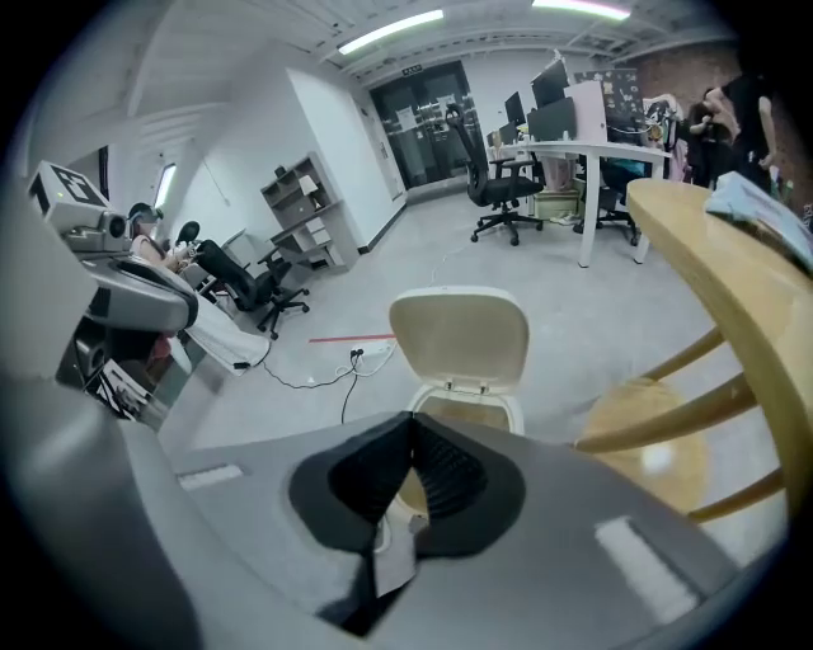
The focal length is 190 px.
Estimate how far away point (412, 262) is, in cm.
165.6
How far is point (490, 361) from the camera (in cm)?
26.4
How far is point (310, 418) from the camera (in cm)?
83.9
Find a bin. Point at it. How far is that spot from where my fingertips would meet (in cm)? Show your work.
Where the fingertips would meet: at (400, 410), depth ≈ 10.7 cm
Bin: at (464, 343), depth ≈ 25.3 cm
Forward = object depth − fingertip depth = 25.3 − 10.7 = 14.6 cm
Right of the fingertips ≈ 7.7 cm
Down from the fingertips ≈ -2.2 cm
Distance = √(forward² + right² + down²) = √(14.6² + 7.7² + (-2.2)²) = 16.7 cm
